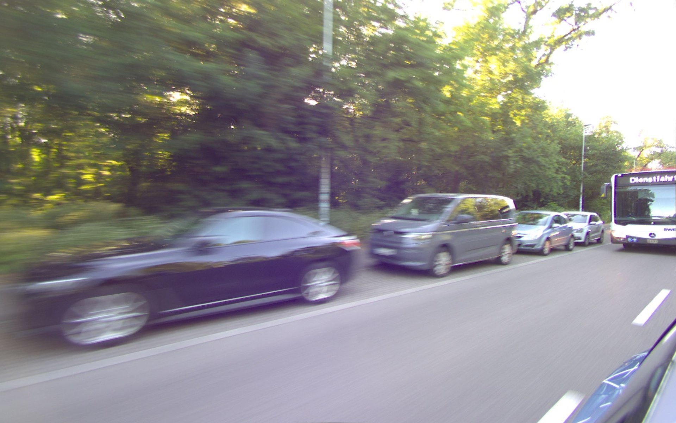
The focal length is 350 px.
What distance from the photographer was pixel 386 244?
8039 millimetres

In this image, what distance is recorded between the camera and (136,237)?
4.83 m

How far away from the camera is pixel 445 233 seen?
7762 mm

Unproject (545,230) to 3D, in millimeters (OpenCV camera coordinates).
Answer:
(7090, 723, 11695)

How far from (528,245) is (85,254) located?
1094 cm

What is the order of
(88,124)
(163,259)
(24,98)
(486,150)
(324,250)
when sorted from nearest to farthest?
(163,259) → (324,250) → (24,98) → (88,124) → (486,150)

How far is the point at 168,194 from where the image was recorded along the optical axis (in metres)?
9.71

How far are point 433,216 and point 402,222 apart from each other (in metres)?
0.81

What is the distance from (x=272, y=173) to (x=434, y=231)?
512 cm

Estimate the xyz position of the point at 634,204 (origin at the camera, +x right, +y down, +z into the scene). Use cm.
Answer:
(1449, -15, 1684)

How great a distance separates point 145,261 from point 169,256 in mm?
291

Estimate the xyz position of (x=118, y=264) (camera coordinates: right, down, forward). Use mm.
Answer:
(-2307, 592, 3755)

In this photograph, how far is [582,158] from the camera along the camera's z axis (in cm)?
3280

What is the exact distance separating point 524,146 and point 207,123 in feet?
55.9

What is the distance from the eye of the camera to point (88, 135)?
7.67 metres

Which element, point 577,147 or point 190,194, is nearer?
point 190,194

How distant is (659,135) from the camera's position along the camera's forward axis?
62.7 m

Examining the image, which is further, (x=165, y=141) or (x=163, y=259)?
(x=165, y=141)

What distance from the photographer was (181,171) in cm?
979

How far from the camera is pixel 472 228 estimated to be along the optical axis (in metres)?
8.41

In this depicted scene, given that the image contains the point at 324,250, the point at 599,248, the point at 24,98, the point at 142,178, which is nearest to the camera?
the point at 324,250

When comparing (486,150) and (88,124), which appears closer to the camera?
(88,124)

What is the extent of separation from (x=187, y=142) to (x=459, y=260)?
22.3 ft
